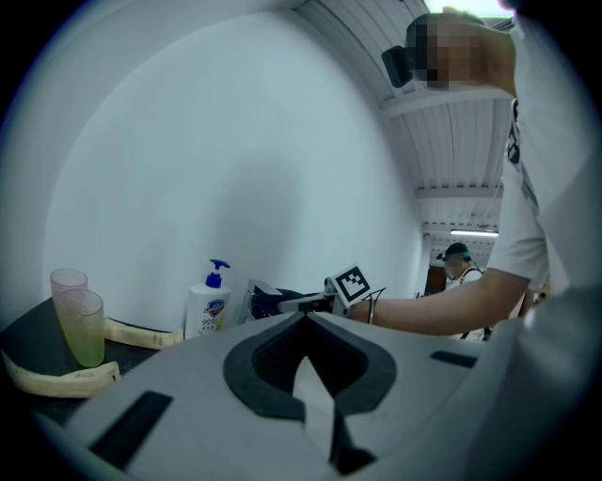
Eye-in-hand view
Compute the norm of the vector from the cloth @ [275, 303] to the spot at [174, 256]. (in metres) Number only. 0.250
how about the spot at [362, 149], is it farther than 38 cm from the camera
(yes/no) yes
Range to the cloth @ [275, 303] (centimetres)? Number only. 28.4
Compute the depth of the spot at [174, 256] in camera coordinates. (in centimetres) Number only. 25.6
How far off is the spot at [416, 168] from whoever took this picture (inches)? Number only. 65.2
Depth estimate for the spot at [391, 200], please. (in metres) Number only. 1.085
